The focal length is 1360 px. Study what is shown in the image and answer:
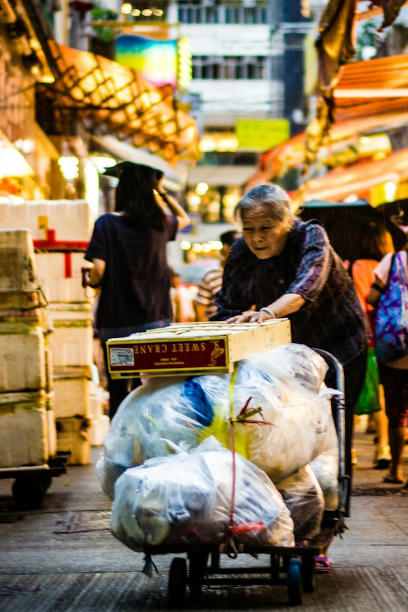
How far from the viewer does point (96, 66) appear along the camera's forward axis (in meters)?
22.3

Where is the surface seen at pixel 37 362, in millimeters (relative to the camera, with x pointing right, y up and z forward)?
(-1053, -353, 8668)

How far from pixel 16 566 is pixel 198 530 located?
1.72 metres

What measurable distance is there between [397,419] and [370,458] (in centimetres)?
258

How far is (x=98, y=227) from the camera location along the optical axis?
9.38 metres

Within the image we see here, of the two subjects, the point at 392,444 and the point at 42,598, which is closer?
the point at 42,598

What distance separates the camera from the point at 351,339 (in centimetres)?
664

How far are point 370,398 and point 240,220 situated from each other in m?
6.16

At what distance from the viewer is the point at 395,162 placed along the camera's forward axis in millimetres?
17748

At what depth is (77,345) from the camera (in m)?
11.1

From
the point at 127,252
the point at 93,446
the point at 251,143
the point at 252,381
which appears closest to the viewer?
the point at 252,381

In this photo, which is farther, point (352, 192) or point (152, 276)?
point (352, 192)

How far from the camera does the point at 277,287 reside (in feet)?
21.1

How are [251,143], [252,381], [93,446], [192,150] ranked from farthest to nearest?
[251,143]
[192,150]
[93,446]
[252,381]

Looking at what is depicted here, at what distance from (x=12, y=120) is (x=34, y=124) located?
3409 millimetres

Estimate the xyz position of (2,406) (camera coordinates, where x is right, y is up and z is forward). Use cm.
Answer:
(-125, -63, 857)

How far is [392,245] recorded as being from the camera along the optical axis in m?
13.4

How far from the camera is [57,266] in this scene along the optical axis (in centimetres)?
1129

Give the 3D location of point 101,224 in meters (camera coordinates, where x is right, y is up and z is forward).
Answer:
(-0.70, 0.56, 9.35)

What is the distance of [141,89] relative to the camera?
23.2 metres

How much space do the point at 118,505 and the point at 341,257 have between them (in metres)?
9.14

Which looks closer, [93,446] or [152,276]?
[152,276]

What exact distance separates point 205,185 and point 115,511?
64.8 m
